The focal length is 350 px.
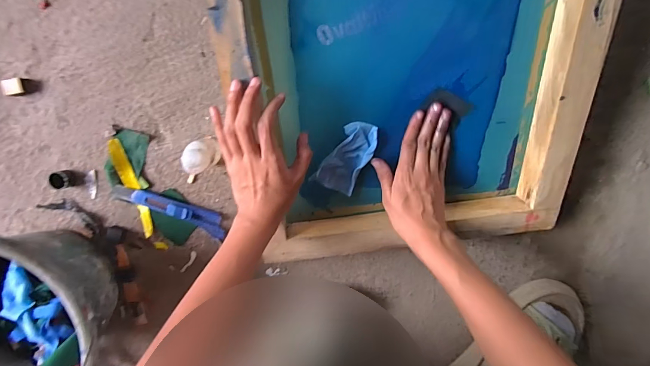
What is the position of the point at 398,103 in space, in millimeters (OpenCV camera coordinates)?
(83, -91, 408)

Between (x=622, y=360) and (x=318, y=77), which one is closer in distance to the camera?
(x=318, y=77)

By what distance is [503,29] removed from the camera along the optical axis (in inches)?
14.87

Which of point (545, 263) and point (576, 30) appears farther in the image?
point (545, 263)

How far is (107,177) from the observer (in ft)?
1.481

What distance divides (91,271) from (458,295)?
42.3 centimetres

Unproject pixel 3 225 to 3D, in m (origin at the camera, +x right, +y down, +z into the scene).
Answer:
(-0.452, 0.060, 0.459)

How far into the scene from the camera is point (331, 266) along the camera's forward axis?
0.498 m

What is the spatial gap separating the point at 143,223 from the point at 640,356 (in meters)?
0.752

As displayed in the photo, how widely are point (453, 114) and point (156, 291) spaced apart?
1.511 feet

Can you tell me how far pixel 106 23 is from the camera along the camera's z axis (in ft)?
1.406

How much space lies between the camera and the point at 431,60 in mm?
390

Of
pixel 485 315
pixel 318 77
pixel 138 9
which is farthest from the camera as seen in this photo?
pixel 138 9

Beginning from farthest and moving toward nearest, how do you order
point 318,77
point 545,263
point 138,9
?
point 545,263
point 138,9
point 318,77

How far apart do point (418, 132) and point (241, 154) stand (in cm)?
20.8

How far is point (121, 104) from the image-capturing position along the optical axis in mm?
442

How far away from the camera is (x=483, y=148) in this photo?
17.57 inches

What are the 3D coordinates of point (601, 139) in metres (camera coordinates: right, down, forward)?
(0.365, -0.058, 0.492)

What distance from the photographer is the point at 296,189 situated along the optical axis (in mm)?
380

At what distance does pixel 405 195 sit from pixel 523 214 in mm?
158

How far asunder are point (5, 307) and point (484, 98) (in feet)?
1.973

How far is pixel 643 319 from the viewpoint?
551mm
